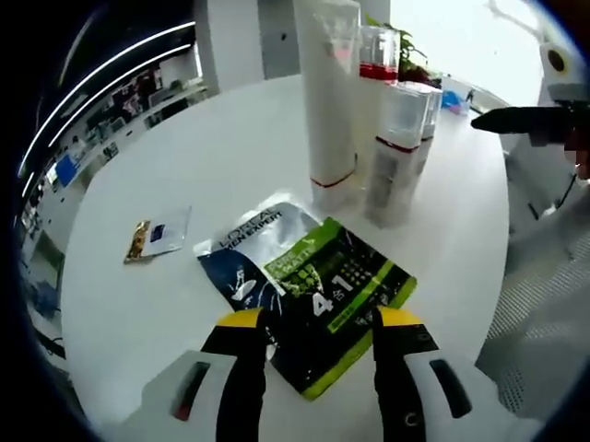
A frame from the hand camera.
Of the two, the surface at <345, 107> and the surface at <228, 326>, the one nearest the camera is the surface at <228, 326>.
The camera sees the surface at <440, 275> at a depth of 138 mm.
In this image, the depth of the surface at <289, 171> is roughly 232 mm.
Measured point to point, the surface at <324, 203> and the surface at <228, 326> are 132 mm apart.
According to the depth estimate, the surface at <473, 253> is 146 mm from the camera.
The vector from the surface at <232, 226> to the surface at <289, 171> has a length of 99 mm.
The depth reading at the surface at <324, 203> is 180 mm.
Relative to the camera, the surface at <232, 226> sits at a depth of 179 mm.
